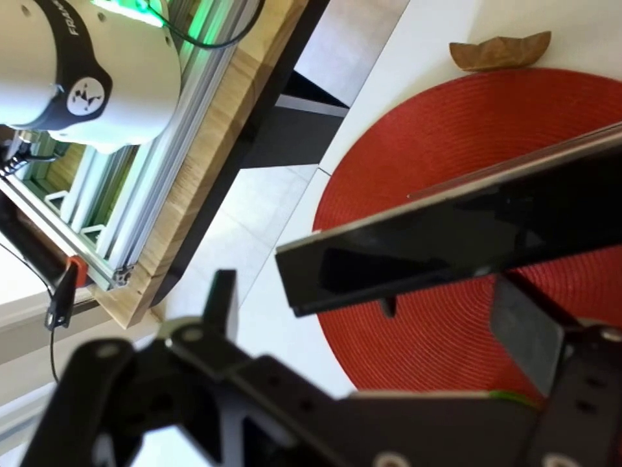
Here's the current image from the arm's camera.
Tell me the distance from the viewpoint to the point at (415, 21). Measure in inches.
17.4 inches
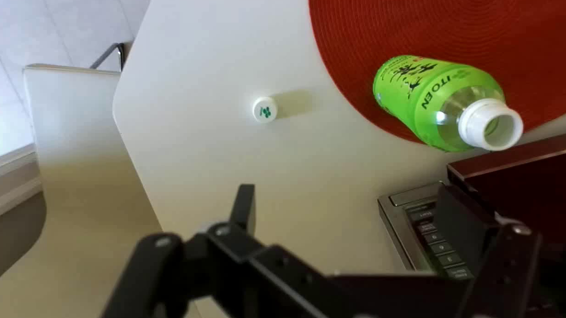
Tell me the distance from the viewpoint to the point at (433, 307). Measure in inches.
3.3 inches
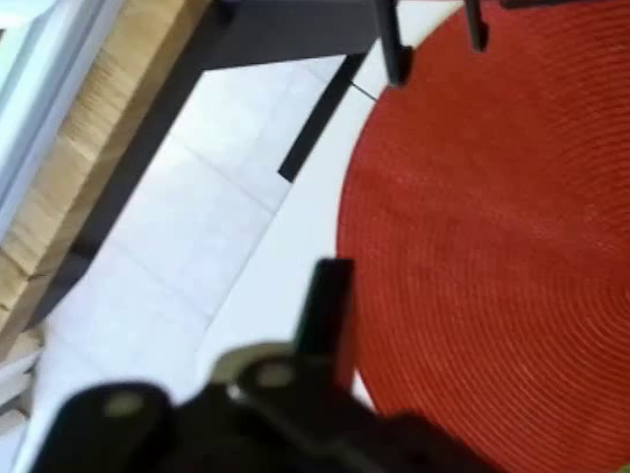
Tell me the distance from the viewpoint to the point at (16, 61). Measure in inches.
21.4 inches
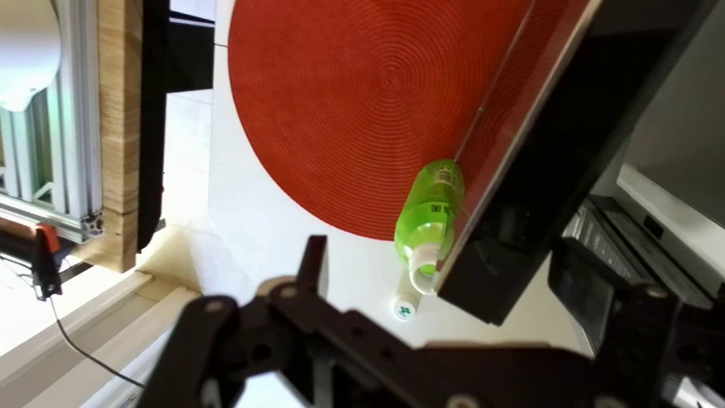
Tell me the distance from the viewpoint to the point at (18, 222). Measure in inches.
23.4 inches
